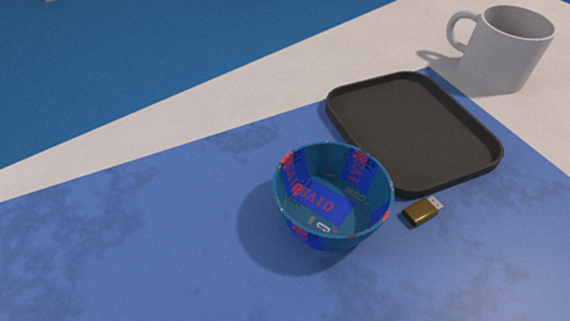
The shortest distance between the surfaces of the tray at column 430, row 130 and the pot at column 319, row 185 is 16 millimeters.
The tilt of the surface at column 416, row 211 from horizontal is 1 degree.
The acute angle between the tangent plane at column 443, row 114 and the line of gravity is 90 degrees.
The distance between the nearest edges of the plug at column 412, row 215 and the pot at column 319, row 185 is 25 millimeters.
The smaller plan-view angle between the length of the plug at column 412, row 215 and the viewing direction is 58 degrees.
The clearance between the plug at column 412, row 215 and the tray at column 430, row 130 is 4 millimeters.
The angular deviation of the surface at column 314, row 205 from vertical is 90 degrees.
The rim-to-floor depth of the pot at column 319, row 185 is 36 millimeters.
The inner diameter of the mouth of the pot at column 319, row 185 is 98 millimeters.
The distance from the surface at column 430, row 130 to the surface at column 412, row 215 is 127 millimeters.
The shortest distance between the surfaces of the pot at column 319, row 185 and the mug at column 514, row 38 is 233 millimeters.
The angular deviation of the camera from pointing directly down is 42 degrees.
